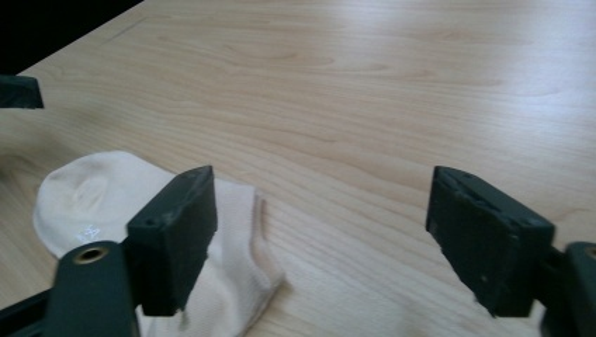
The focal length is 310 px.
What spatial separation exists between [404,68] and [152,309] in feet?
0.807

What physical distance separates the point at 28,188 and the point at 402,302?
0.288m

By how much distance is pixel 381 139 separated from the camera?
0.667 ft

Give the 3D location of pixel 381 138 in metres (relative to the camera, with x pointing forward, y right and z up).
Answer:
(0.204, 0.056, 0.020)

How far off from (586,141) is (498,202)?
0.508 ft

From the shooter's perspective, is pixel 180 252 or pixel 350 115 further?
pixel 350 115

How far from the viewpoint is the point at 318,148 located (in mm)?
210

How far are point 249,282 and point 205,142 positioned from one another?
0.402ft

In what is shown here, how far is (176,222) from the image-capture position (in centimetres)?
6.8

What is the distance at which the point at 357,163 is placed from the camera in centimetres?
19.4

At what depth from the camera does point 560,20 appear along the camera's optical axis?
0.252 meters

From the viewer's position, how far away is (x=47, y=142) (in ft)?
0.937

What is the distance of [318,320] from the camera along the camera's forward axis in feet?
0.454

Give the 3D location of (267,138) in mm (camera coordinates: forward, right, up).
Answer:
(226, -22, 22)

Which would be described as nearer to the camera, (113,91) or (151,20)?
(113,91)

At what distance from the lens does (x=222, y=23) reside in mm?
390

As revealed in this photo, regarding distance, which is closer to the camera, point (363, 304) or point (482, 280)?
point (482, 280)
